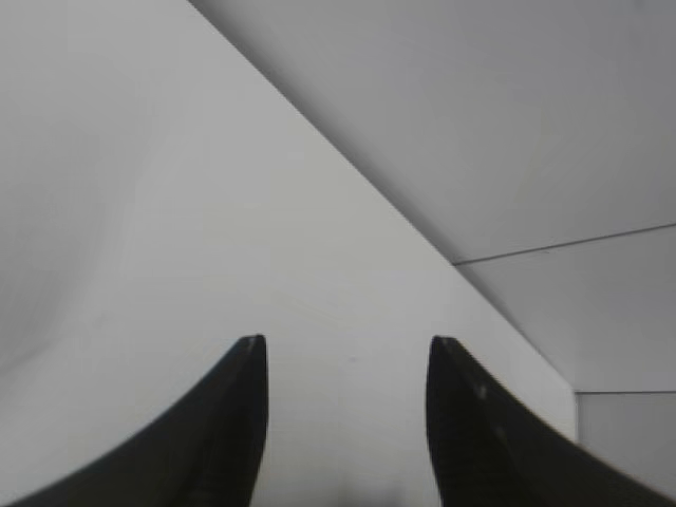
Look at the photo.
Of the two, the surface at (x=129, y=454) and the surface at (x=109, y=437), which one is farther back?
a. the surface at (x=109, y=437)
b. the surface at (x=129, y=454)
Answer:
a
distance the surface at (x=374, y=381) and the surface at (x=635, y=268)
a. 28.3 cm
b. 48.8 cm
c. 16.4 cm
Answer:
a
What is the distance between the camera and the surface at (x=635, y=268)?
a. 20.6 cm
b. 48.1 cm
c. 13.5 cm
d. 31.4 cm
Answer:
b
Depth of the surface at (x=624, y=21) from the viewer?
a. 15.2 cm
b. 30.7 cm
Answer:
b
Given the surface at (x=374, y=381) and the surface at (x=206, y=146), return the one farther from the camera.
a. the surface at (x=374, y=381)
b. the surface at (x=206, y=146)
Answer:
a
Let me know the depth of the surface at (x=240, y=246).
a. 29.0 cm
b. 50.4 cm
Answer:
a
